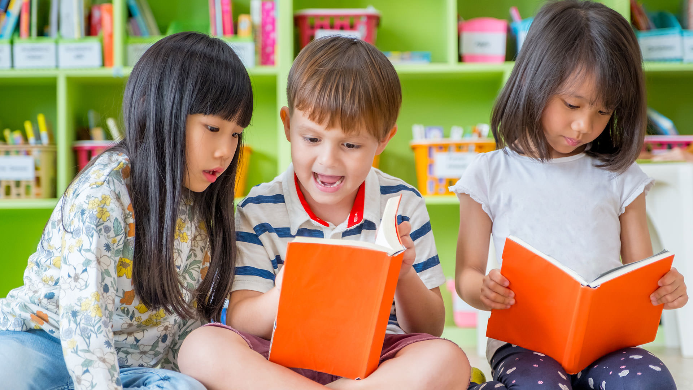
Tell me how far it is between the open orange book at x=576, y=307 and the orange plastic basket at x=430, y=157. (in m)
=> 0.88
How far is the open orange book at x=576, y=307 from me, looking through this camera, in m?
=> 0.98
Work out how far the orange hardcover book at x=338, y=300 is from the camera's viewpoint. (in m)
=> 0.93
